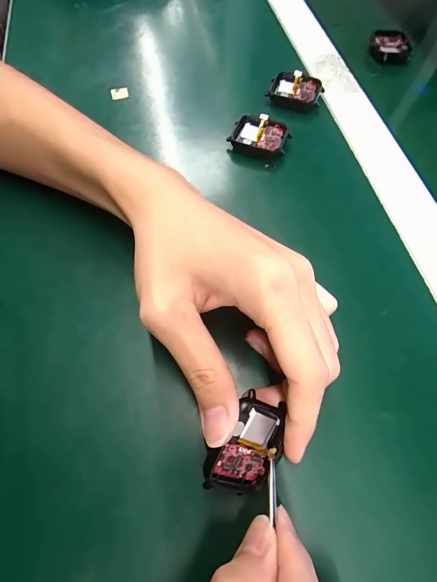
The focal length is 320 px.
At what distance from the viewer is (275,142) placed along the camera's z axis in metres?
0.263

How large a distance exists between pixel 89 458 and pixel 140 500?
36 mm

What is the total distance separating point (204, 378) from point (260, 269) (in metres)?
0.056

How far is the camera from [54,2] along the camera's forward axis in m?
0.398

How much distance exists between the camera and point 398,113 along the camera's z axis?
2.551 feet

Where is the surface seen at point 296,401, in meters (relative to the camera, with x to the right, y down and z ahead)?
(0.036, 0.050, 0.145)

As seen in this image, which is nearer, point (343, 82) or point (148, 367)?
point (148, 367)

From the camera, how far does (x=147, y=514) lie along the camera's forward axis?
16.4cm

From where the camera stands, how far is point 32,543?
0.156m

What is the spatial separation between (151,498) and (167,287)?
113 mm

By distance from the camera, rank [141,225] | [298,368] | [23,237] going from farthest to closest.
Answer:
[23,237] > [141,225] > [298,368]

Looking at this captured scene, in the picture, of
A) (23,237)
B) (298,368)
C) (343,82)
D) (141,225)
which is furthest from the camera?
(343,82)

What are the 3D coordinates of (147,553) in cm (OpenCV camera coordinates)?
(-3.5, 12.8, 15.5)

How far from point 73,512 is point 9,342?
10.5 centimetres

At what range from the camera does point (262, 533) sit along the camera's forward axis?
0.136m

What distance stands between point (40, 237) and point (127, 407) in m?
0.137

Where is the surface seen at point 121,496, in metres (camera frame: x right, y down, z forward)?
(-0.051, 0.108, 0.167)

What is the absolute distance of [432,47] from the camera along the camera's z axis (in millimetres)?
662

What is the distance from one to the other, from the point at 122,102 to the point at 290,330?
0.910 ft

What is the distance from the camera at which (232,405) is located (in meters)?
0.143

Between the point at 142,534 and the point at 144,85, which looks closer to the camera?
the point at 142,534

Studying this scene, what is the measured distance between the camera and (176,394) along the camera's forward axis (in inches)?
7.35

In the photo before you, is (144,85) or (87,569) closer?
(87,569)
